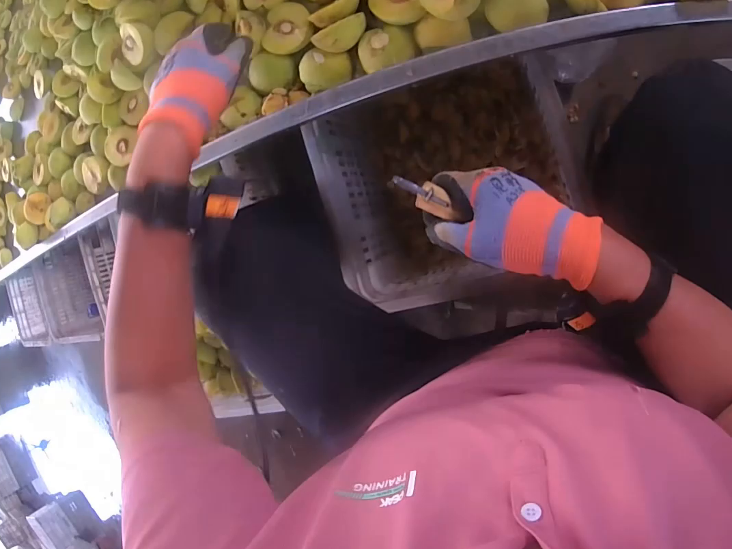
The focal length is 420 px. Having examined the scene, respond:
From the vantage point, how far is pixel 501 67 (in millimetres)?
659

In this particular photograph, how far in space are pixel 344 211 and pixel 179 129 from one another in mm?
360

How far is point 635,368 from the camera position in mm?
312

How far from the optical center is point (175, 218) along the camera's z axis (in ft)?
0.999

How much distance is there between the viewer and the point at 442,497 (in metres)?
0.204

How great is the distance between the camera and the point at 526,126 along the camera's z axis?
68.9cm

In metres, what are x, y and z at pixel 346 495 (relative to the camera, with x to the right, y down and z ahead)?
(-0.011, 0.134, 0.229)

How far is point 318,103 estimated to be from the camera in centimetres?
38.9

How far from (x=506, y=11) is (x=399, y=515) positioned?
39.8cm

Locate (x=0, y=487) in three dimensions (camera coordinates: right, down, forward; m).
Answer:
(-4.184, 2.498, 2.962)

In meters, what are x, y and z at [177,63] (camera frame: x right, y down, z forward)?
(-0.159, -0.180, 0.299)

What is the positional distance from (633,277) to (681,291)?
0.159 ft

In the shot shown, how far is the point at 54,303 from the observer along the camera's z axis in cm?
108.4

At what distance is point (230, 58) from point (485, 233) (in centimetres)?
25.8

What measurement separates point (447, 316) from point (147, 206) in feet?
2.252

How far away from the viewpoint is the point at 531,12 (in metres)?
0.307

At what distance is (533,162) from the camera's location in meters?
0.707
